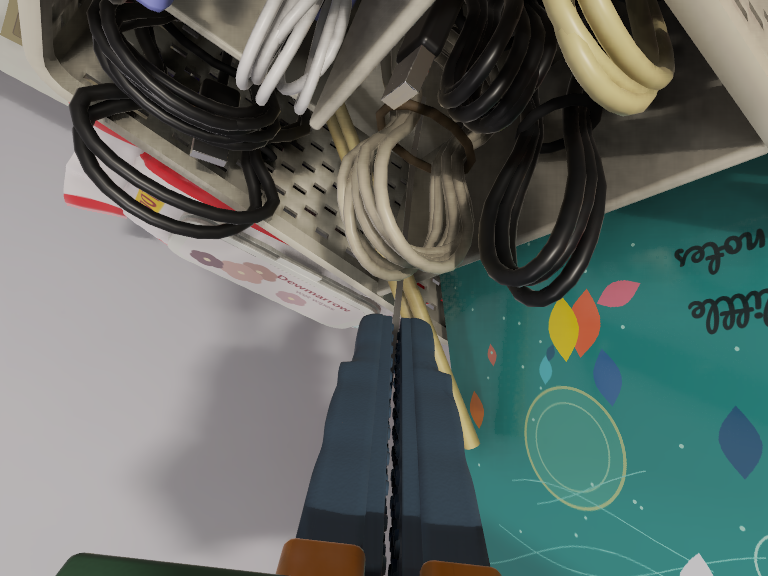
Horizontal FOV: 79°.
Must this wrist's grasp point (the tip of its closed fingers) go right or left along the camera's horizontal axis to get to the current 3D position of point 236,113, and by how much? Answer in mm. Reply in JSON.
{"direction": "left", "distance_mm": 51}

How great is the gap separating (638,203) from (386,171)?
8.8 centimetres

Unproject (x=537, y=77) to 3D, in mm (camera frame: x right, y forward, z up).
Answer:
(36, 107, 49)

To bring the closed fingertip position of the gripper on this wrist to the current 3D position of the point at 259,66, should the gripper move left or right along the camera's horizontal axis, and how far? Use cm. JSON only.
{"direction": "left", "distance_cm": 3.2}

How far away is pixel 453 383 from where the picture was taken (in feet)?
0.629

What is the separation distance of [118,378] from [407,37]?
418 millimetres

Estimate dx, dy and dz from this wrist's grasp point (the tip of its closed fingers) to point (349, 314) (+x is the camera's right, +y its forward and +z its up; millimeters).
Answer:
(-25, 113, 2)

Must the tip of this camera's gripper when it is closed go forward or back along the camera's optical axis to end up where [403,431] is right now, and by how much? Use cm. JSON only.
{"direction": "back", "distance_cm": 6.5}

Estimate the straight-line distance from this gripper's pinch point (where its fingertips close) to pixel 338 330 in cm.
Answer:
38.9

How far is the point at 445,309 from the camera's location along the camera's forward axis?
0.757 ft

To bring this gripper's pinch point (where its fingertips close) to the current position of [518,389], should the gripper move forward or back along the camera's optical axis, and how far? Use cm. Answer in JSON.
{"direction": "forward", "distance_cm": 2.5}

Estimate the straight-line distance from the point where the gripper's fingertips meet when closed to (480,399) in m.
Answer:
0.067

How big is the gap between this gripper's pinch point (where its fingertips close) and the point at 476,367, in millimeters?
62

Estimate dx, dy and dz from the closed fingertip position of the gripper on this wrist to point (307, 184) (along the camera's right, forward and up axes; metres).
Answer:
(-0.039, 0.047, 0.066)

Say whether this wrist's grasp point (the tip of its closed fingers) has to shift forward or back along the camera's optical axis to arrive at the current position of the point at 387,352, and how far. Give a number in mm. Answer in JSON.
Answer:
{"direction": "back", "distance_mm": 30}

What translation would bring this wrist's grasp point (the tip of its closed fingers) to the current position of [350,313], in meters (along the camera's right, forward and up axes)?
(-0.024, 0.111, 0.002)

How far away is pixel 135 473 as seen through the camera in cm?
41.1

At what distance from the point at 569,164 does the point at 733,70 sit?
3.5 centimetres

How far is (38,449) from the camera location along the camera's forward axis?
1.245ft

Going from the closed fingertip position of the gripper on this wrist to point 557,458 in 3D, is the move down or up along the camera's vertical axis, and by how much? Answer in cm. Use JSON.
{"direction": "down", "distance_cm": 4.7}
